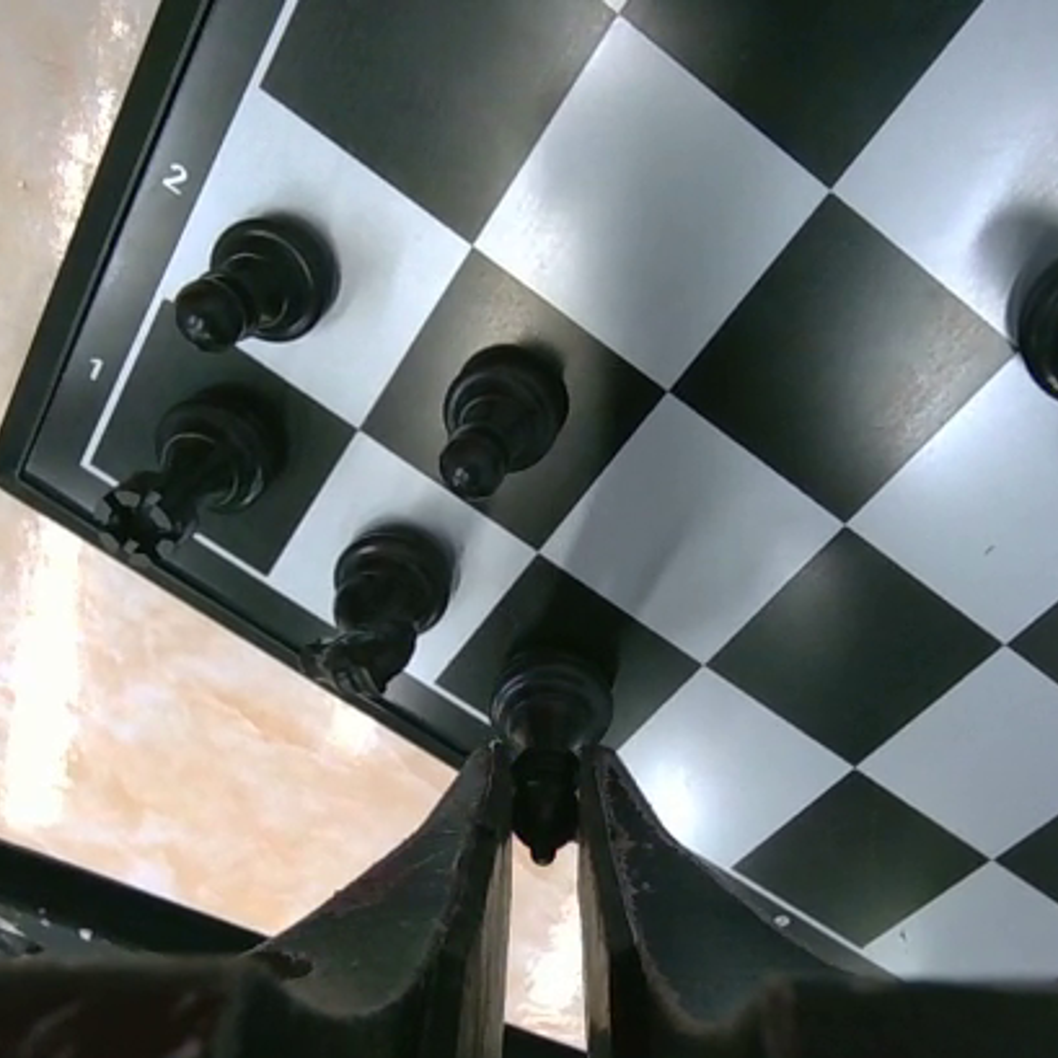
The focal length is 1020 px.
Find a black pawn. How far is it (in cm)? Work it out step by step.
Pixel: (272, 283)
Opposite edges: (213, 256), (308, 328)
Span in pixels = sqrt((308 - 213)^2 + (328 - 256)^2) = 119 px
Actual span: about 1.4 cm
Distance = focal length * actual span / span in pixels = 1020 * 1.4 / 119 = 12.0 cm
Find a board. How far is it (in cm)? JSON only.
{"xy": [1002, 735], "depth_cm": 15.9}
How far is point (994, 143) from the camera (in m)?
0.115
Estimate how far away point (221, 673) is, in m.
0.196
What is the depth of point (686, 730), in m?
0.166
